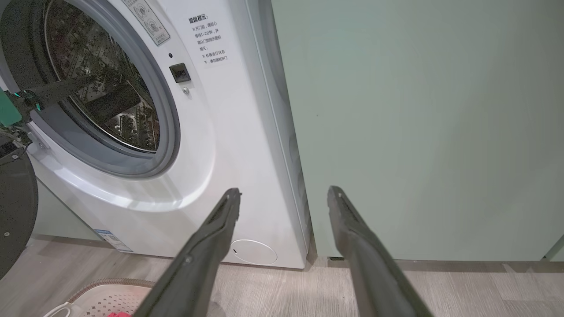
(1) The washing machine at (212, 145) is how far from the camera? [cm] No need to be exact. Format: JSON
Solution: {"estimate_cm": 32}
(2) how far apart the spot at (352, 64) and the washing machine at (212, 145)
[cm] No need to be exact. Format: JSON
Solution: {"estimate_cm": 22}
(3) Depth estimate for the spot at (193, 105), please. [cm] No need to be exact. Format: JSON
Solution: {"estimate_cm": 30}
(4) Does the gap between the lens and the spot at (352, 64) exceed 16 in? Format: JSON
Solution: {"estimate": false}
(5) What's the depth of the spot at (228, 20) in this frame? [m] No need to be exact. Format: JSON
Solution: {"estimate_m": 0.21}
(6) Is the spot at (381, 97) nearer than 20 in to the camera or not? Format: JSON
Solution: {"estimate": true}
